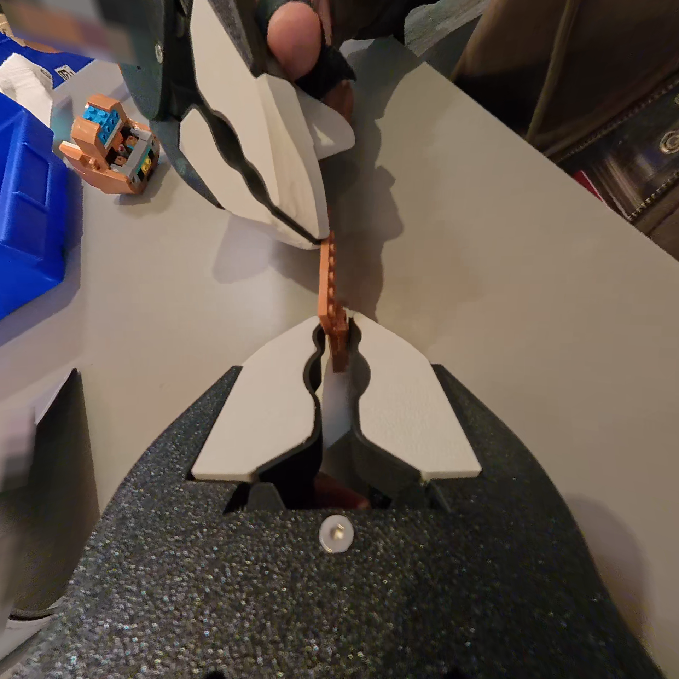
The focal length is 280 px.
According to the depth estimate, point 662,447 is 0.107m from the camera.
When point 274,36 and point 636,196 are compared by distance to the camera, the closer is point 274,36.
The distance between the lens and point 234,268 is 0.204m.
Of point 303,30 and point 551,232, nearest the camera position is point 303,30.
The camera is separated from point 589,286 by 0.133m.
